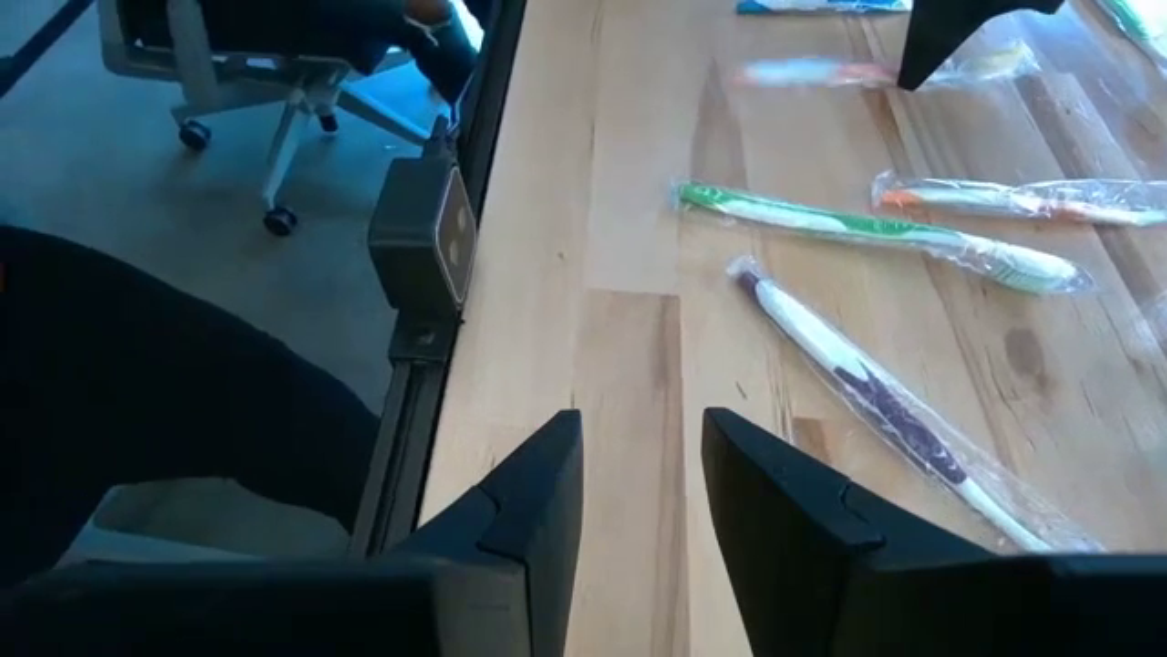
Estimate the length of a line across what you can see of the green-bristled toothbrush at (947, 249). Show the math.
Physical span ≈ 20.2 cm
Endpoints: (686, 182), (1090, 286)
Span in pixels = √((1090 − 686)² + (286 − 182)²) = 417 px
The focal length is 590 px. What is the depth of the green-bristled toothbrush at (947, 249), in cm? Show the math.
Distance = focal length × physical span / span in pixels = 590 × 20.2 / 417 = 28.6 cm
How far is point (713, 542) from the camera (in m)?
0.210
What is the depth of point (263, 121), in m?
1.508
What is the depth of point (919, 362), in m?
0.255
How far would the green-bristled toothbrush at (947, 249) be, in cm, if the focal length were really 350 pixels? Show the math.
Distance = focal length × physical span / span in pixels = 350 × 20.2 / 417 = 17.0 cm
